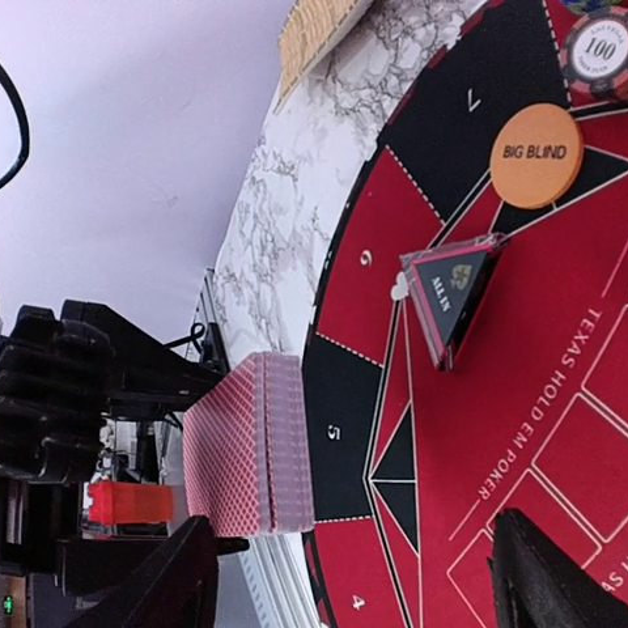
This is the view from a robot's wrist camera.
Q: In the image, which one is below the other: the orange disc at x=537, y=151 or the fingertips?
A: the fingertips
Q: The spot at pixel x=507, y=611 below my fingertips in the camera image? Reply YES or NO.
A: YES
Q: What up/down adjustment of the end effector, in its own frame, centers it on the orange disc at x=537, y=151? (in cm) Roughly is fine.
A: up 7 centimetres
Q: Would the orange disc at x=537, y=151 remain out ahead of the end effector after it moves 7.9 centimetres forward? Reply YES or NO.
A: YES
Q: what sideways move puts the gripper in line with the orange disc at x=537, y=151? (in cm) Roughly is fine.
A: right 8 centimetres
